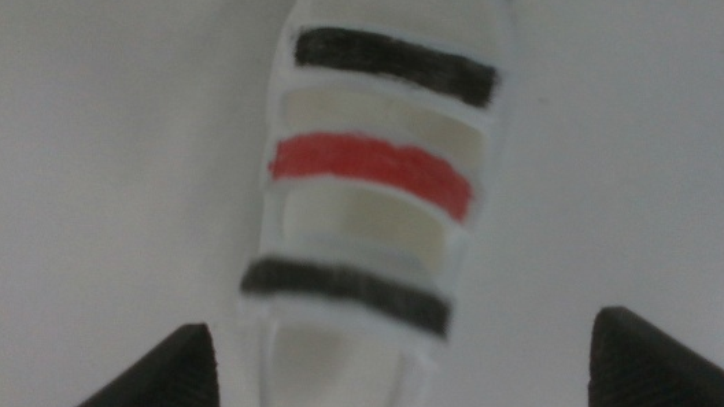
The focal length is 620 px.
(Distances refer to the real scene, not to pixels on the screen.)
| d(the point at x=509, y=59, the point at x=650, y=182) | 4.7 cm |
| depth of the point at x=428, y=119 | 12.2 cm |
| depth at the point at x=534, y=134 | 15.4 cm |
